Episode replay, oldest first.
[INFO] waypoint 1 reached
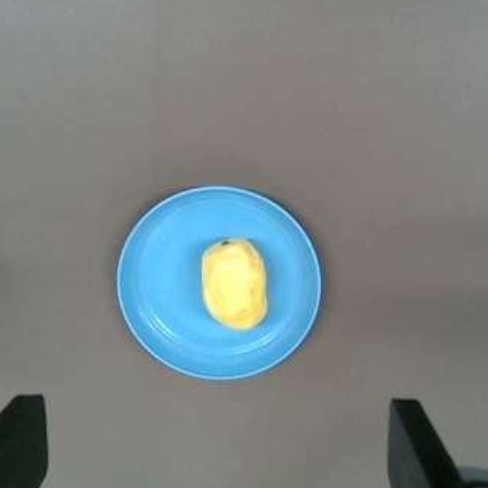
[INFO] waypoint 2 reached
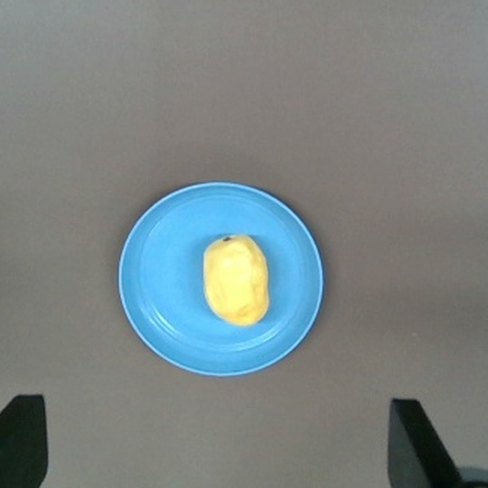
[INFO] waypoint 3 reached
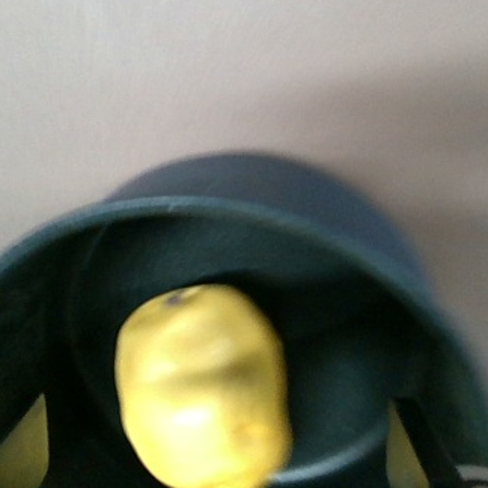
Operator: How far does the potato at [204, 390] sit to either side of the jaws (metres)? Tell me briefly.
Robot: Should be 0.008 meters left.
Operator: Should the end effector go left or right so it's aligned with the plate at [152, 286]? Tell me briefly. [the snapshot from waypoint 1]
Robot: Going by the photo, left.
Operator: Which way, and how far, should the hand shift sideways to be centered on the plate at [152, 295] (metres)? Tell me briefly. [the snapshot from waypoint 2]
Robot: 0.095 meters left.
